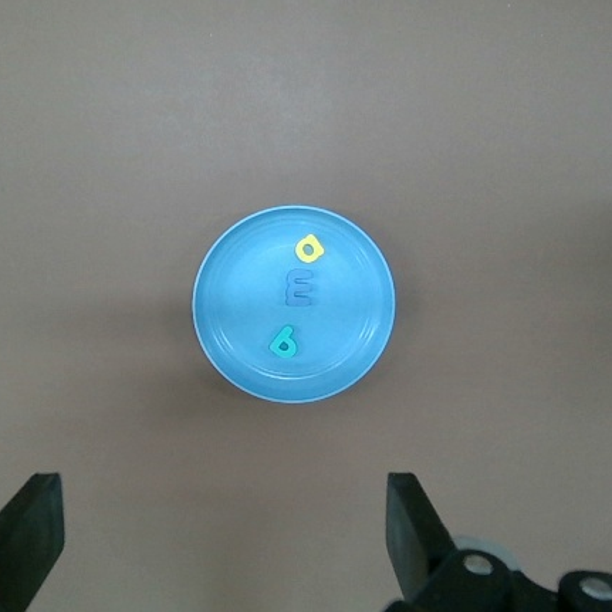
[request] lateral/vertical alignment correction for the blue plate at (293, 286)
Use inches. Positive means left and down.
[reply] (-1.6, -0.8)
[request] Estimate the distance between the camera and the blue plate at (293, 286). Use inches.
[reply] 21.7
